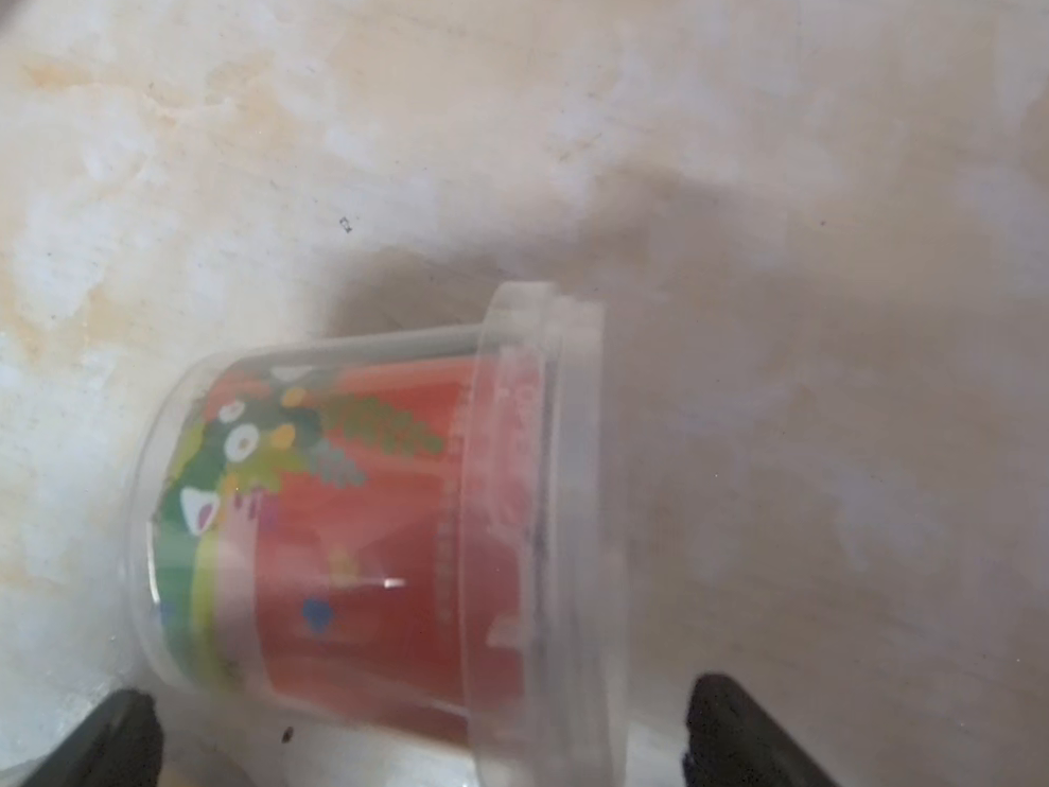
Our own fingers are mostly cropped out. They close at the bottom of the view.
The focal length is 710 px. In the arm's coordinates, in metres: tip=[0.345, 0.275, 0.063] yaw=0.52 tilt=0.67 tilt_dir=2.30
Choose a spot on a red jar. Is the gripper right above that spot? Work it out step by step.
Red jar: pixel (388, 558)
Spot straight below the gripper: (471, 649)
Offset right in the image: about -0.006 m
Offset up in the image: about 0.022 m
Image right, in the arm's axes = (cos(yaw), sin(yaw)) = (cos(0.52), sin(0.52)) = (0.868, 0.497)
Image up, in the arm's axes = (-sin(yaw), cos(yaw)) = (-0.497, 0.868)
Move = offset right * image right + offset up * image up = -0.006 * (0.868, 0.497) + 0.022 * (-0.497, 0.868) = (-0.016, 0.016) m
Target = tip + move = (0.345, 0.275) + (-0.016, 0.016) = (0.329, 0.291) m
Length of the move = sqrt((-0.016)^2 + 0.016^2) = 0.023 m
Lined up (within 0.02 m)? 0.023 >= 0.02, so no
